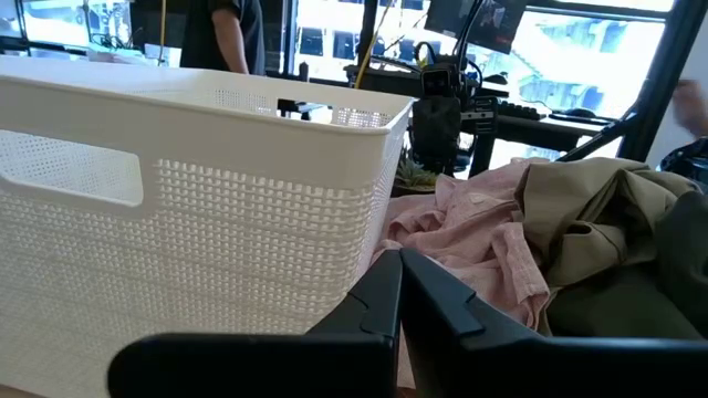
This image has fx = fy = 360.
Question: Depth reading at the surface at <32, 375>? Reply in plain English.
Answer: 7.8 in, roughly.

Question: What's the camera's distance to the surface at <306, 244>? Reply in plain English.
Answer: The camera is 5.7 in from the surface at <306, 244>.

Question: Tell me how far into the scene the surface at <530, 205> sits, measured from the camera. Reply in plain English.
Answer: Roughly 12.2 in.

Question: Given 57 in, is the surface at <544, 18> nearer the camera than that? Return a boolean.
Answer: False

Question: Report the depth value at the surface at <71, 69>. Reply in plain English.
Answer: Around 11.5 in.

